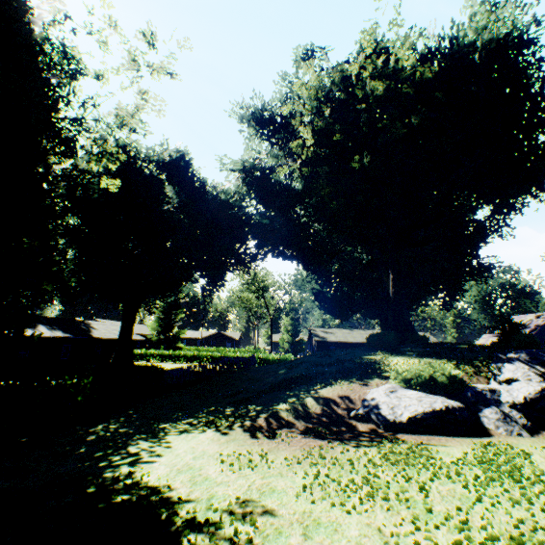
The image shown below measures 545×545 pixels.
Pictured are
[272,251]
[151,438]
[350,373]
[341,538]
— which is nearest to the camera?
[341,538]

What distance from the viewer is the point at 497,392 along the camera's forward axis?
12.8m

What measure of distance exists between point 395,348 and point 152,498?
18417mm

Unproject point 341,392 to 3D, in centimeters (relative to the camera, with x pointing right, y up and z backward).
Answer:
(311, -532, -1389)

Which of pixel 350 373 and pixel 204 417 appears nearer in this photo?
pixel 204 417

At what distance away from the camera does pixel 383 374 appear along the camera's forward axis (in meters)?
15.4

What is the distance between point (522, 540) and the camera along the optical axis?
15.9ft

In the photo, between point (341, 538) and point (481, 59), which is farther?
point (481, 59)

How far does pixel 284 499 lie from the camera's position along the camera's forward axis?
20.3 feet

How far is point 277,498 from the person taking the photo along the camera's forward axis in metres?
6.22

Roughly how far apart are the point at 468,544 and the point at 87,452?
1080cm

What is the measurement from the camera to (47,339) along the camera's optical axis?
34.2 meters

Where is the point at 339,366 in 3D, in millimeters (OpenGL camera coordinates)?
(4093, -5637, -18743)

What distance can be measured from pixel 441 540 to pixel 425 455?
3812 mm

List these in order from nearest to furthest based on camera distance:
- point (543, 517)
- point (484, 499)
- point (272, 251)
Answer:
point (543, 517), point (484, 499), point (272, 251)

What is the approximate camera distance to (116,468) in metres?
8.42

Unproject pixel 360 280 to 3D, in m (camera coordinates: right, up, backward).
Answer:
(12.96, -1.12, -44.55)

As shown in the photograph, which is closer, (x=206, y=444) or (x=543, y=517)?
(x=543, y=517)

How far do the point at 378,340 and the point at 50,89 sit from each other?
2800cm

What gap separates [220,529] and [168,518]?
1.00 metres

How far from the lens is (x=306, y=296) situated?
145 ft

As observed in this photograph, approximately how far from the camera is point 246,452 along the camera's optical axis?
8.71m

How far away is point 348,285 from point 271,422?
108ft
